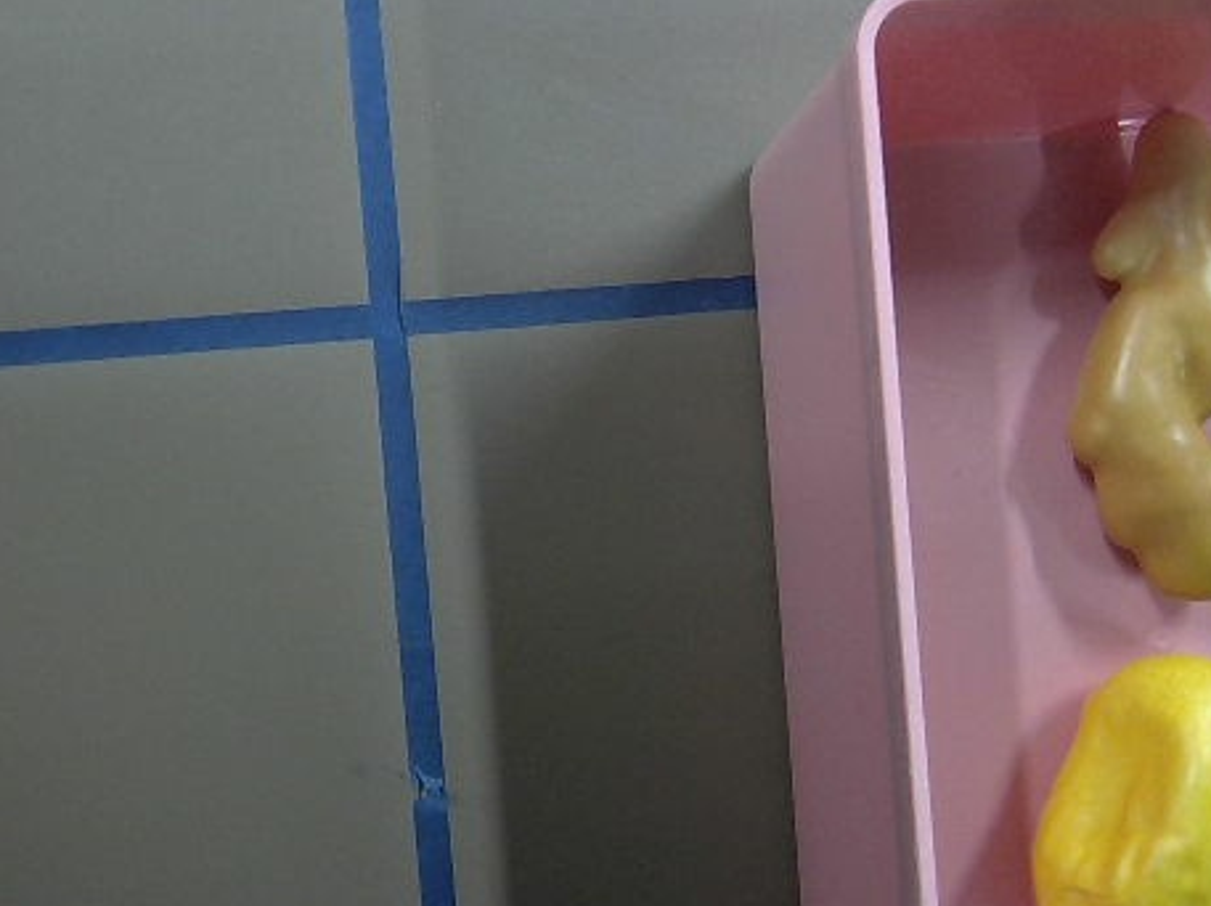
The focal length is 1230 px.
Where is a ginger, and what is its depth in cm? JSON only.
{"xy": [1180, 343], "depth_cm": 33.7}
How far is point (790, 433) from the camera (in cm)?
33.2
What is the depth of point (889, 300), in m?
0.258
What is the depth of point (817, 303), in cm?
30.1
